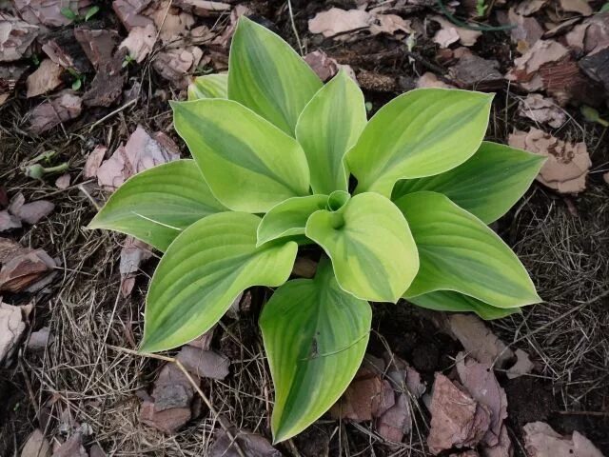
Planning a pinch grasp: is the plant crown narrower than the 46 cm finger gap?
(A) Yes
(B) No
(A)
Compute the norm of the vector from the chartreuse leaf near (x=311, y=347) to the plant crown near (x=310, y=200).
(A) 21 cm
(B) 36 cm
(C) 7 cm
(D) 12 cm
(D)
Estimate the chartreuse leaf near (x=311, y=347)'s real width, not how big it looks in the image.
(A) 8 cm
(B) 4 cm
(A)
